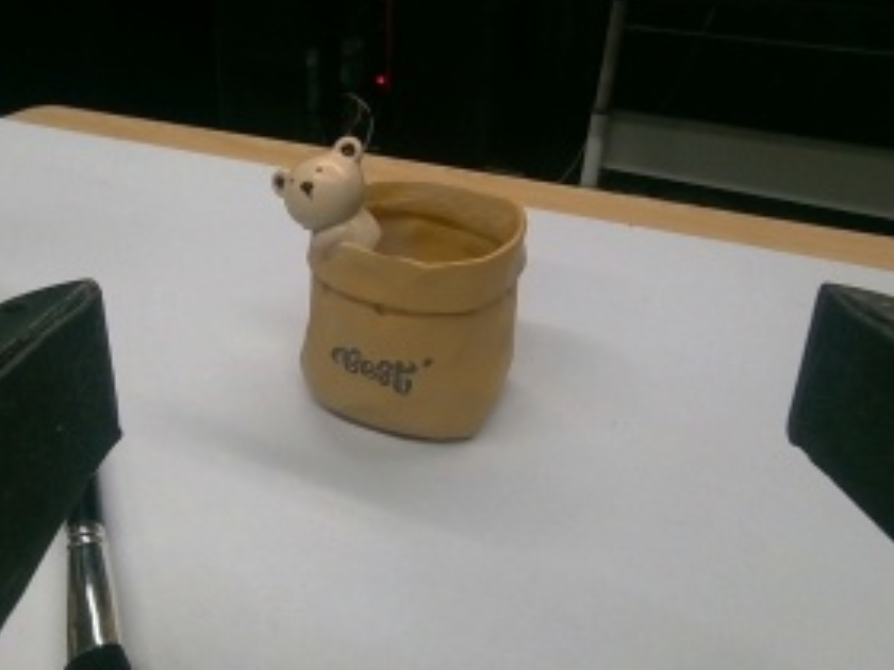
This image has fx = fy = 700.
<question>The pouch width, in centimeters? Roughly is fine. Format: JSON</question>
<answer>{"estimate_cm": 7}</answer>
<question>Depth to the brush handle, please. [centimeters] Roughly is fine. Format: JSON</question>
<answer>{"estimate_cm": 20}</answer>
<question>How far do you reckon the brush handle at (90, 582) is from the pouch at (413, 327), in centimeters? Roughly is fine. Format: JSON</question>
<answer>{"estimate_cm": 12}</answer>
